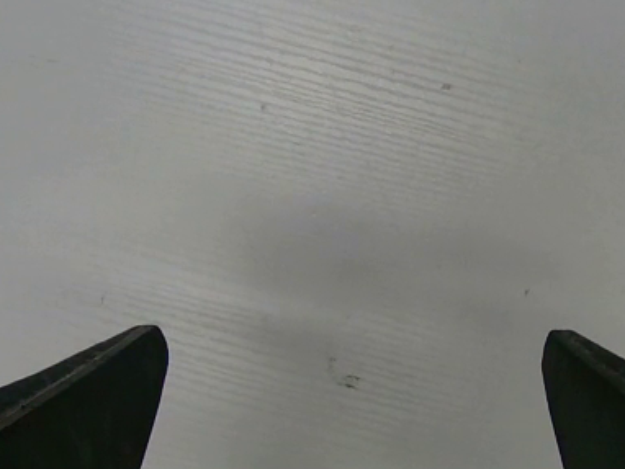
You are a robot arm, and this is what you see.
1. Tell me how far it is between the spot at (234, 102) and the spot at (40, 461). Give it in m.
Roughly 0.186 metres in a straight line.
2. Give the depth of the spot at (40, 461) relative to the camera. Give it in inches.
Depth: 3.9 inches.
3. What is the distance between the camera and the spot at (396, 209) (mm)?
263 millimetres, roughly.
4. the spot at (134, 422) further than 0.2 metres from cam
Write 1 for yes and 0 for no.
0
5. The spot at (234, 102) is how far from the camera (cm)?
The camera is 26.2 centimetres from the spot at (234, 102).
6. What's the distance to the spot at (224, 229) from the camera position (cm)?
About 26.7 centimetres.
